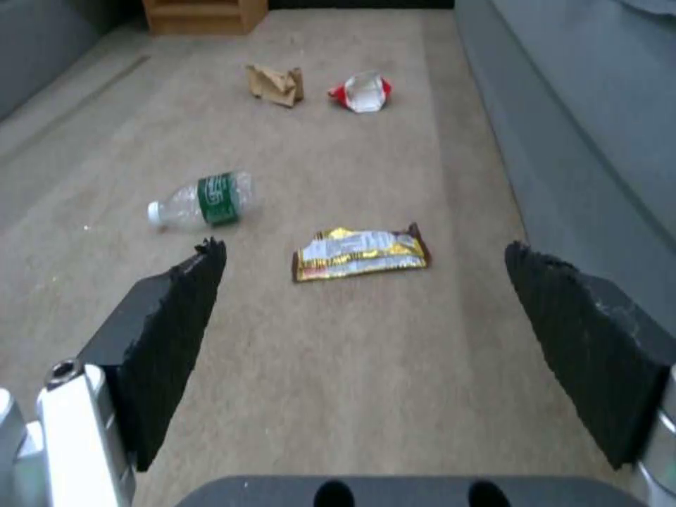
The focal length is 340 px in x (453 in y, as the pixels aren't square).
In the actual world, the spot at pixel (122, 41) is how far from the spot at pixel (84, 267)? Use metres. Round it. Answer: Roughly 1.09 metres in a straight line.
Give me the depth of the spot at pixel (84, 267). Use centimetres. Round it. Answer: It's 55 centimetres away.
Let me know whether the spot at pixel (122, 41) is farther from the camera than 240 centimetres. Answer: no
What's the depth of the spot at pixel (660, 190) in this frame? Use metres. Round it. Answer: I'd estimate 0.26 metres.
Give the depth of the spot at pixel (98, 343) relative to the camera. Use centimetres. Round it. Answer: I'd estimate 7 centimetres.
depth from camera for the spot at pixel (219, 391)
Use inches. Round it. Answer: That's 16 inches.
